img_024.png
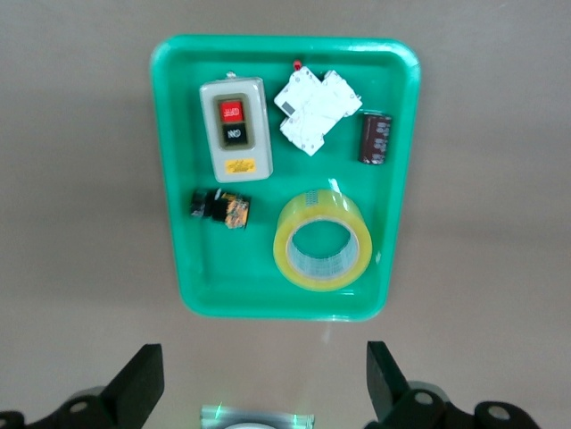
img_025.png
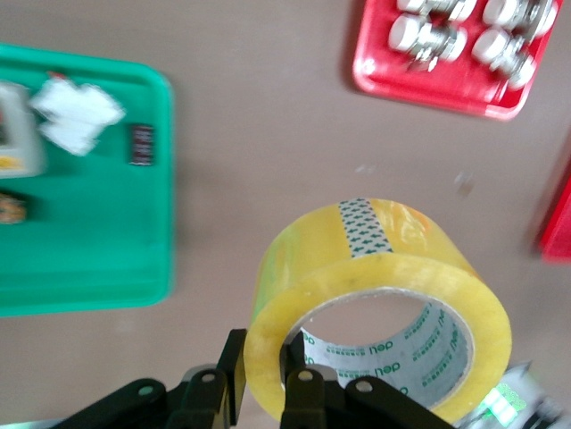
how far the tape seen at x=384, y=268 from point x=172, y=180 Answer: 0.421 m
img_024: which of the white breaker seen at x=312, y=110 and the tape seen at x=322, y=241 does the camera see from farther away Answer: the tape
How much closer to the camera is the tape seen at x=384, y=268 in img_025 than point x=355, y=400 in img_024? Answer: 0.441 m
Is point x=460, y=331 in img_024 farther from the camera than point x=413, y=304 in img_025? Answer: no
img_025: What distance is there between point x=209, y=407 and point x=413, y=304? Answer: 0.699 m
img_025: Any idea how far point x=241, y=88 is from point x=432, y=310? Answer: 0.388 m
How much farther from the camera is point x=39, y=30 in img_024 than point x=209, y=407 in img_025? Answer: 0.249 m
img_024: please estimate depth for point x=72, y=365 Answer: 0.540 m
